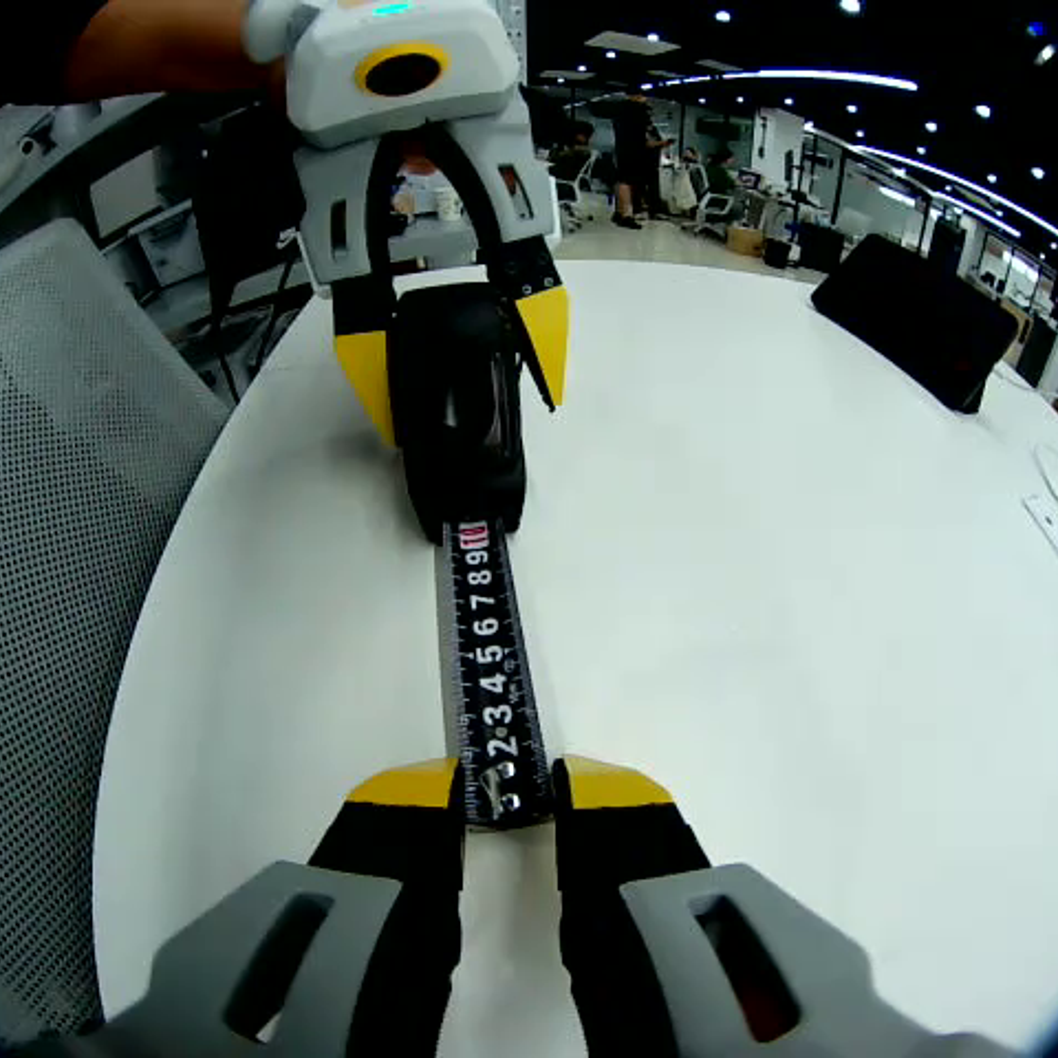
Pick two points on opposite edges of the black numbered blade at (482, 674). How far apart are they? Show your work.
Physical size ~ 2.1 cm
Edges: (455, 678), (527, 670)
Apparent size = sqrt((527 - 455)**2 + (678 - 670)**2) = 72 px
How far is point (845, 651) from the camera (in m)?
0.140
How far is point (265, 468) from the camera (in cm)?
22.9
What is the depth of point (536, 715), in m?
0.126
